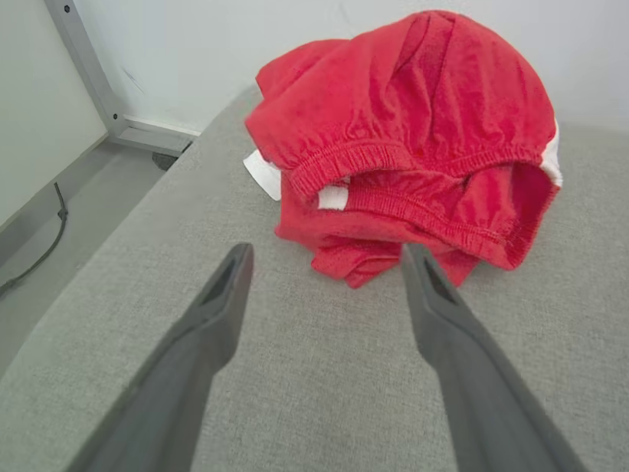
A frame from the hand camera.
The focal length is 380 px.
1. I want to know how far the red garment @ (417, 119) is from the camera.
about 22.8 centimetres
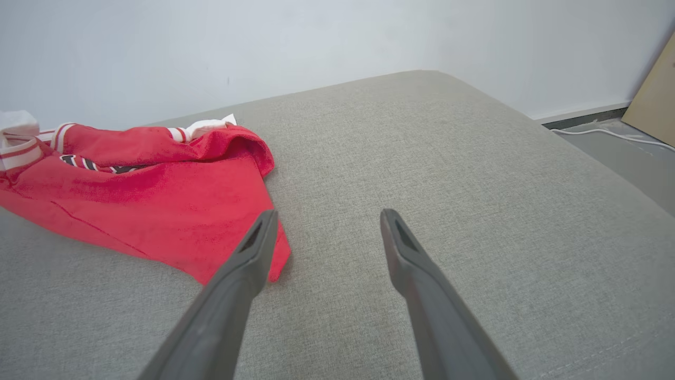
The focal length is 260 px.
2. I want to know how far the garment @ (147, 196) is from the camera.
about 22.5 centimetres
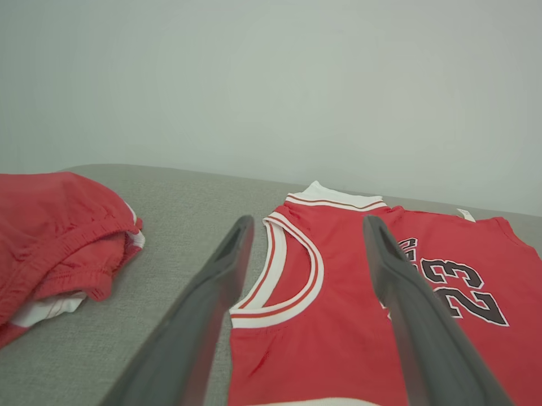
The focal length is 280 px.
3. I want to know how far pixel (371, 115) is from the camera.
about 57.0 centimetres
